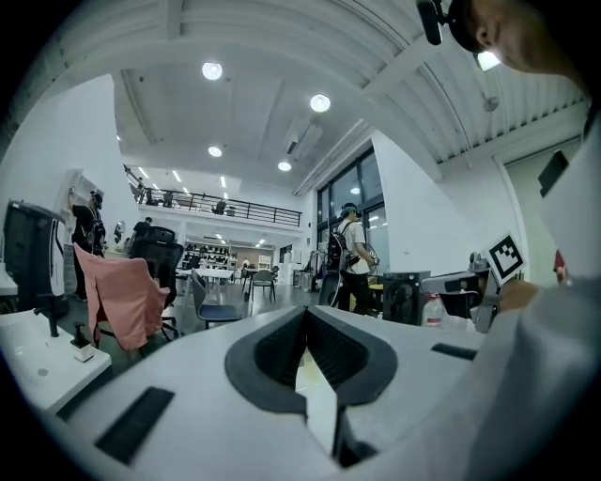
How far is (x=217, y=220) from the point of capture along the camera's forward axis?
5.211 m

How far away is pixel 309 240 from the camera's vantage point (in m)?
5.883

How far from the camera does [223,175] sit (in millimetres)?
5752

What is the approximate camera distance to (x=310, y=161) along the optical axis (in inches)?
220.86

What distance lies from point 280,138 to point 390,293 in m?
5.833

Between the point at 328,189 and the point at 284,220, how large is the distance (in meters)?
2.387

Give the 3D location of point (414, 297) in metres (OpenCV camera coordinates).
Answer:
(1.433, 0.771, 1.459)

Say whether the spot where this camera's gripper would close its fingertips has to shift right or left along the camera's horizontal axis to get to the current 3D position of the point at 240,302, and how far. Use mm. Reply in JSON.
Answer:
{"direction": "left", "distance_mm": 1359}

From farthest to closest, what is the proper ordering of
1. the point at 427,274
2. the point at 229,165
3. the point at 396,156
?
the point at 229,165
the point at 396,156
the point at 427,274

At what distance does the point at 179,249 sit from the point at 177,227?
5.560 metres

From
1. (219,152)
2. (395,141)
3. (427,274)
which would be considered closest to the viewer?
(395,141)

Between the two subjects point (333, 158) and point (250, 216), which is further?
point (250, 216)

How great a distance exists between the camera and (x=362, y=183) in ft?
12.997

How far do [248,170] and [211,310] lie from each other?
6.455m

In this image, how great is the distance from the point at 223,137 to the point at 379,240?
6.504 meters

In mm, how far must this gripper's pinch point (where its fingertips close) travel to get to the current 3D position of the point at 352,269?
1423

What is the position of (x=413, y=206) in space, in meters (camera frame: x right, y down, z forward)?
(2.115, -0.596, 2.269)

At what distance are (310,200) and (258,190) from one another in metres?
2.517

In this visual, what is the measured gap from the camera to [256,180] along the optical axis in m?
6.306

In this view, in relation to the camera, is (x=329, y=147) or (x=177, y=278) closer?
(x=177, y=278)

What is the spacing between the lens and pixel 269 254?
7.407m

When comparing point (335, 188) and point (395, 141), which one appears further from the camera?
point (335, 188)

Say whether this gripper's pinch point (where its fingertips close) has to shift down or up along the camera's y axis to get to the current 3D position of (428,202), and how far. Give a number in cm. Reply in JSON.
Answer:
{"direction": "up", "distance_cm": 67.7}

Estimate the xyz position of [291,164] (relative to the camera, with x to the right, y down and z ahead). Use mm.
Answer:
(-499, -3227, 5875)

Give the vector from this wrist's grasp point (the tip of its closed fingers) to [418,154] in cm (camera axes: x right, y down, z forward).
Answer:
(152.5, -115.5, 129.7)

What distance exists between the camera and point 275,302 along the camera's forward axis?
3.172 m

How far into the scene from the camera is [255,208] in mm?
6065
